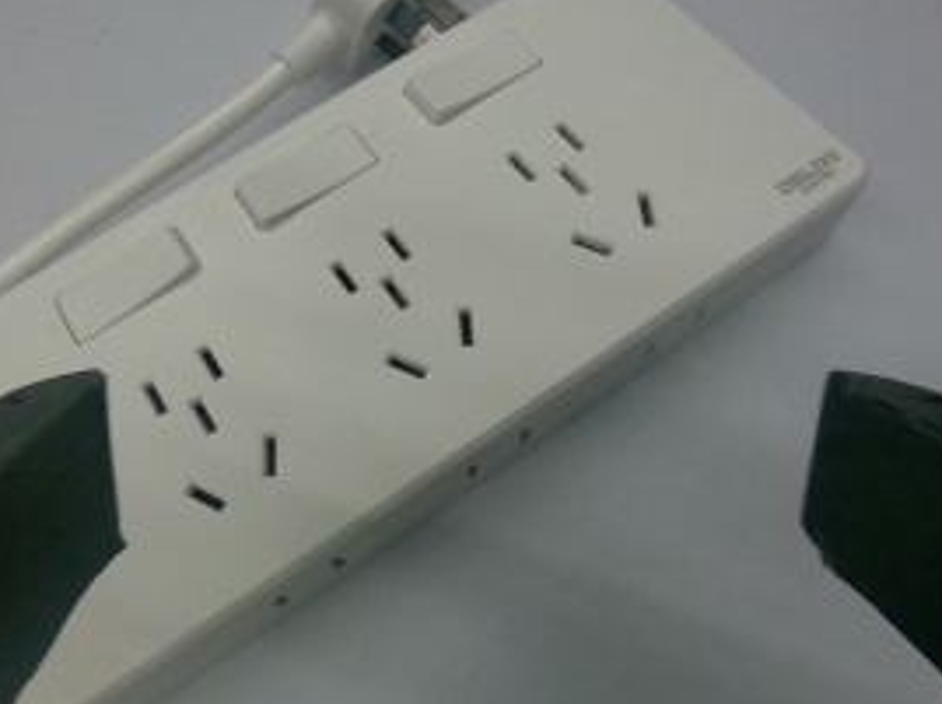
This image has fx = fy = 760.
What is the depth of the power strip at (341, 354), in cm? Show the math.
Physical size ≈ 8.7 cm
Opposite edges: (217, 170), (443, 504)
Apparent size = √((443 − 217)² + (504 − 170)²) = 403 px
Depth = focal length × physical size / apparent size = 760 × 8.7 / 403 = 16.4 cm
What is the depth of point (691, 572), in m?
0.147
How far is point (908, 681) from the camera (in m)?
0.135
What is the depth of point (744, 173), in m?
0.153
